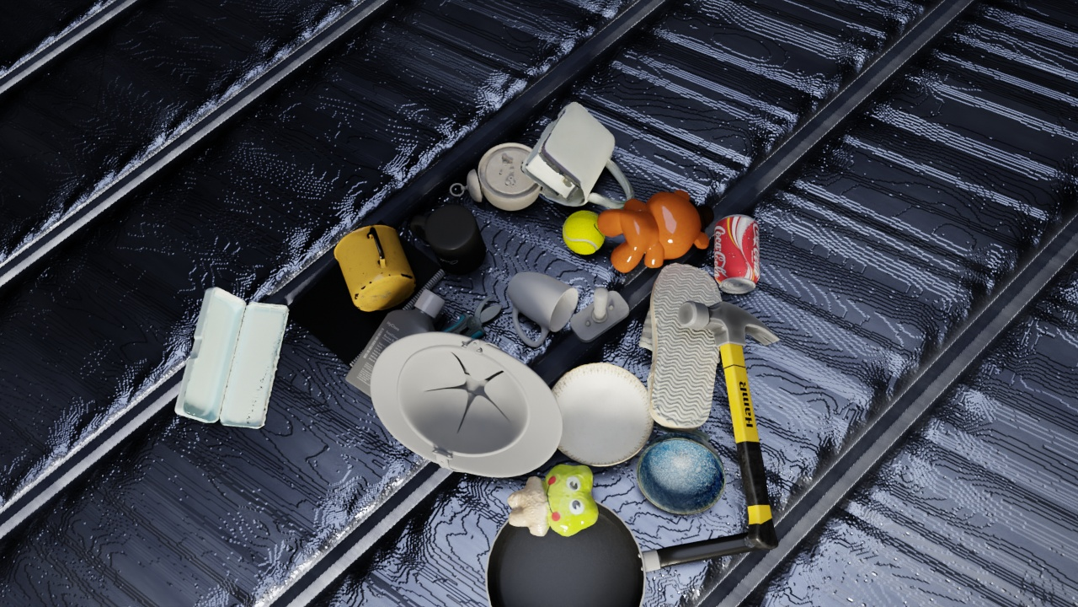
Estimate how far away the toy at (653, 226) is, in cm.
114.8
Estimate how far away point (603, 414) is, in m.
1.030
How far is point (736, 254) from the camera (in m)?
1.104
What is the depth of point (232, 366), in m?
1.121
